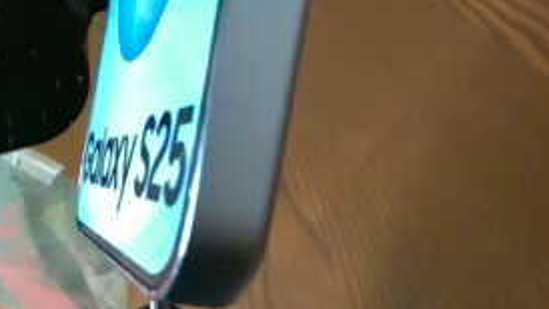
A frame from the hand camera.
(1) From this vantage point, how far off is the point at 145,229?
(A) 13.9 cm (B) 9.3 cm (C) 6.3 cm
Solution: (C)
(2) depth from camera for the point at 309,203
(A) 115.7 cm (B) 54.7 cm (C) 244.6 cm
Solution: (B)
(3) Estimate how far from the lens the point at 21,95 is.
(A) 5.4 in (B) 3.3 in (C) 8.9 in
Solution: (C)
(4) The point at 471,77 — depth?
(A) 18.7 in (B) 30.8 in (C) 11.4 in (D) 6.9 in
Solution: (A)
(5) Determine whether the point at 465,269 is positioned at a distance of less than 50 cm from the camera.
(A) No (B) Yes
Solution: (B)
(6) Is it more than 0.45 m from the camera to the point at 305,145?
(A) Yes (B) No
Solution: (A)
